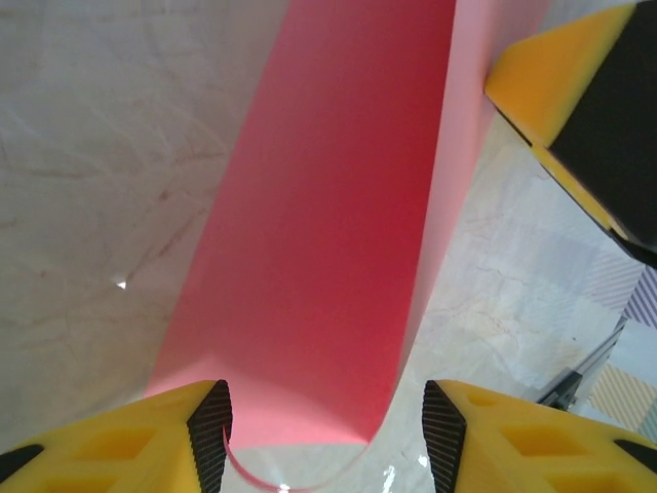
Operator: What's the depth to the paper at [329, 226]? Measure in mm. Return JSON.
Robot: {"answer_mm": 113}
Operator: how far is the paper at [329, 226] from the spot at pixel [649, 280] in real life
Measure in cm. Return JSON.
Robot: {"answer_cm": 68.2}
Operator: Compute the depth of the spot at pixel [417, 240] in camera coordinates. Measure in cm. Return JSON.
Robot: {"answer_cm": 14.4}
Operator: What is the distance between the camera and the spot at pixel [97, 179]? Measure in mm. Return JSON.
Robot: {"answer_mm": 72}
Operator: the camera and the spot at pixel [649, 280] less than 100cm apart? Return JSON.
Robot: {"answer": true}
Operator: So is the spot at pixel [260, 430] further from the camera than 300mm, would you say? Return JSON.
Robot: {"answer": false}
